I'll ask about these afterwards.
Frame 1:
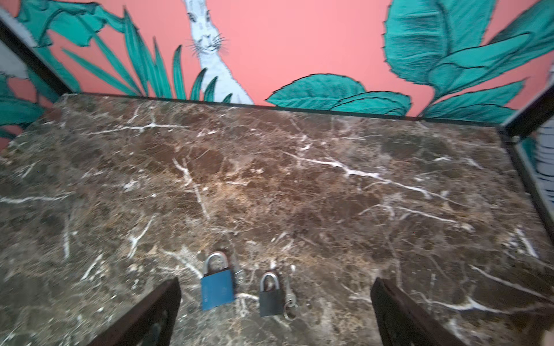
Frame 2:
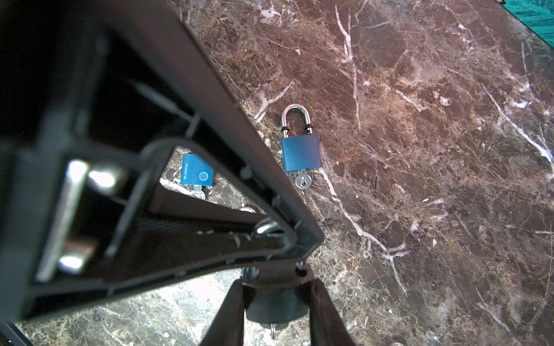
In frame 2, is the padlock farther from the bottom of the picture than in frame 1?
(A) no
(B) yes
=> B
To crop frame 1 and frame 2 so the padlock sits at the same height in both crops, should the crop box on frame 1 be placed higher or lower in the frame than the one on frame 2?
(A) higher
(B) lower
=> B
